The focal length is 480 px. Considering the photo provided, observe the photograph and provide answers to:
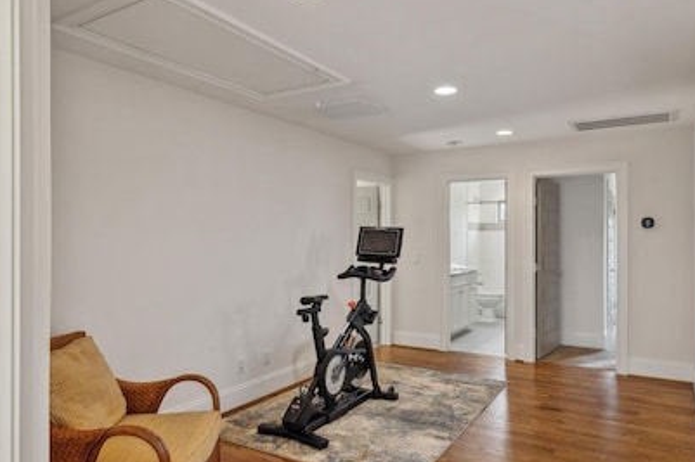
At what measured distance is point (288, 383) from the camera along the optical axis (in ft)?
14.0

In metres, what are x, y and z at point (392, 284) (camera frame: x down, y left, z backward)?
(0.68, -0.58, -6.02)

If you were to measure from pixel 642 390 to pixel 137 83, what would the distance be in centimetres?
469

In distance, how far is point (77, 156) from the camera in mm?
2756

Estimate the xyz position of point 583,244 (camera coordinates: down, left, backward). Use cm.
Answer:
(18, -295, -594)

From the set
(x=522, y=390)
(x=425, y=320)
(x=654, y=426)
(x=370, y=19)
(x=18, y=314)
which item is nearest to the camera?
(x=18, y=314)

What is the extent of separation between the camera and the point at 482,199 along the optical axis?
8.12 meters

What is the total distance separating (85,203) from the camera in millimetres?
2808

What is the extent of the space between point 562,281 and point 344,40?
4.69 metres

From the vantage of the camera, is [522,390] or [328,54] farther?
[522,390]

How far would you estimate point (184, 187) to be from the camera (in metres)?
3.39

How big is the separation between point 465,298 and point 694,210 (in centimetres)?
320

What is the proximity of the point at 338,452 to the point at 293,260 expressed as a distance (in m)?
1.85

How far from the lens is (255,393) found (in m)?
3.93

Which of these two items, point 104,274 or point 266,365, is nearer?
point 104,274

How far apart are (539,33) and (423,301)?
3.86 metres

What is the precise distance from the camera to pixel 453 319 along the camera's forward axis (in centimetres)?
640

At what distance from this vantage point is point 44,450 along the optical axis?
1493 millimetres

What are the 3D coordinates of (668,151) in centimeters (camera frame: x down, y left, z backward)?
(-75, -304, -450)

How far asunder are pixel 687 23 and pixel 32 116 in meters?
2.82

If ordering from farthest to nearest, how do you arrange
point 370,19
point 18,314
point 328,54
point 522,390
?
point 522,390
point 328,54
point 370,19
point 18,314

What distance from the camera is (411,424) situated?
3.41 m

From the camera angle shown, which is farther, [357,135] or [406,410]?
[357,135]
